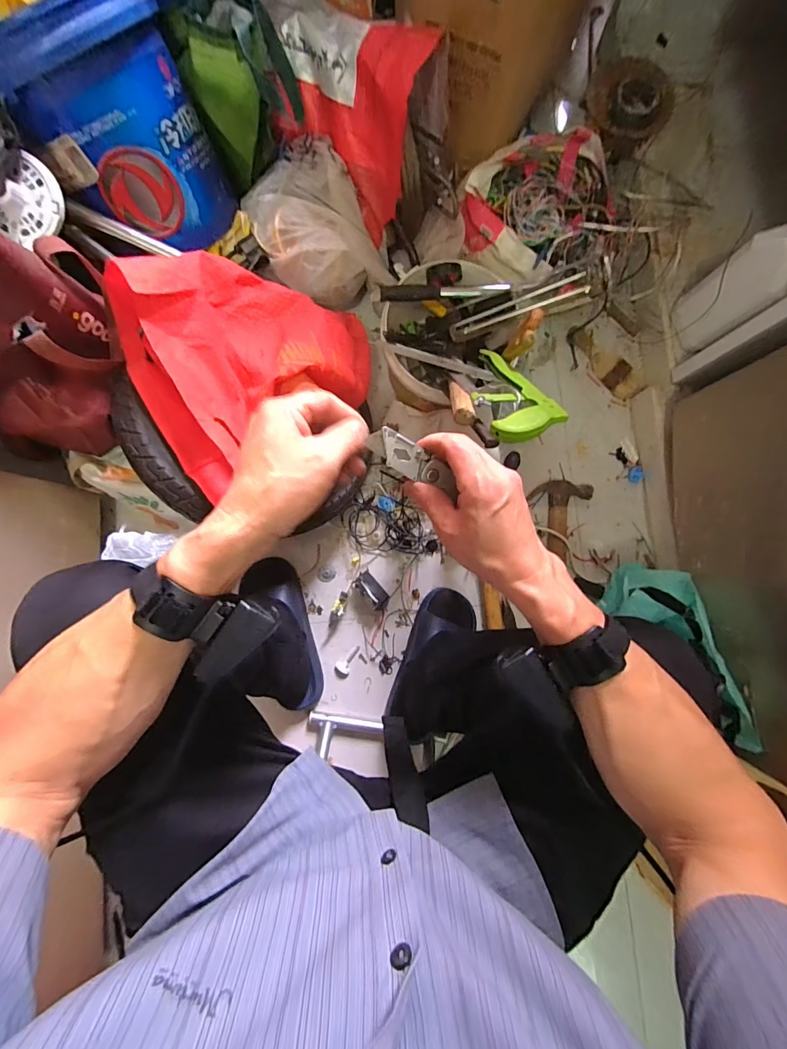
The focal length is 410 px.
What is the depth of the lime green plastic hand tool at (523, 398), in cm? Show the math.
Edges: (480, 351), (566, 421)
True size parallel to the image plane ~ 16.0 cm
Size in the image = sqrt((566 - 480)**2 + (421 - 351)**2) = 111 px
Depth = focal length * true size / size in the image = 410 * 16.0 / 111 = 59.1 cm
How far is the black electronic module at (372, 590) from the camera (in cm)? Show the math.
Edges: (358, 575), (386, 607)
True size parallel to the image plane ~ 8.0 cm
Size in the image = sqrt((386 - 358)**2 + (607 - 575)**2) = 43 px
Depth = focal length * true size / size in the image = 410 * 8.0 / 43 = 76.3 cm
